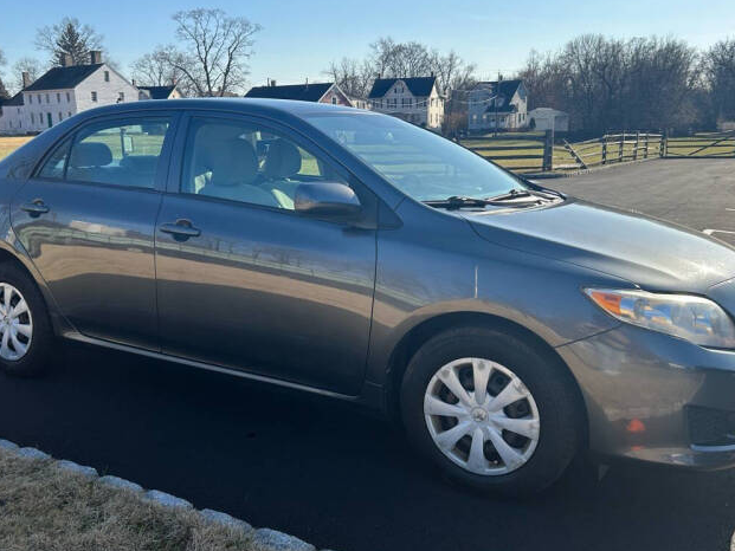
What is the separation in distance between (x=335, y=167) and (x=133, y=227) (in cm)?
120

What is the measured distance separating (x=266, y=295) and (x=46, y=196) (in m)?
1.76

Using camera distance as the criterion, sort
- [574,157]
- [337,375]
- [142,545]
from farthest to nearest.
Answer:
[574,157] → [337,375] → [142,545]

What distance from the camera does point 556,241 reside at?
3.17 metres

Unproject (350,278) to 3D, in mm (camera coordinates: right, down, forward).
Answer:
(-76, 13, 3318)

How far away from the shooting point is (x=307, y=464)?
3.56 meters

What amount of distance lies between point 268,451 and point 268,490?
1.36 ft

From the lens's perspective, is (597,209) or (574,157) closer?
(597,209)

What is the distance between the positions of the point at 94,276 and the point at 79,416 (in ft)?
2.60

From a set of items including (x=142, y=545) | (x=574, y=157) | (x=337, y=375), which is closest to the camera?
(x=142, y=545)

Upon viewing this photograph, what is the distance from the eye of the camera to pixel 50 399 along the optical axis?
4338 mm

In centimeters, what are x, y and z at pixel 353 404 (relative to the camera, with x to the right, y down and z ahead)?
(-7, 62, 350)

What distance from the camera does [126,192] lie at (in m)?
4.07

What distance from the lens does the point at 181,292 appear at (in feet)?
12.4

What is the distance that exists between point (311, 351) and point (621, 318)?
1.40 metres

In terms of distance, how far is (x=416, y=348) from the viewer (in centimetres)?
335

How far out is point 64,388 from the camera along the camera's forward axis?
453 centimetres

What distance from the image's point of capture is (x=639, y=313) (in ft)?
9.45

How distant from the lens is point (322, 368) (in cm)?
349

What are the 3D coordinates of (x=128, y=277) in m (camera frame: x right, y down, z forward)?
(-1.31, 0.01, 3.98)

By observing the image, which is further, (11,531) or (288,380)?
(288,380)

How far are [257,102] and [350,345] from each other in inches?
60.7

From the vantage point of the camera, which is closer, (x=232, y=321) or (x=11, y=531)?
(x=11, y=531)
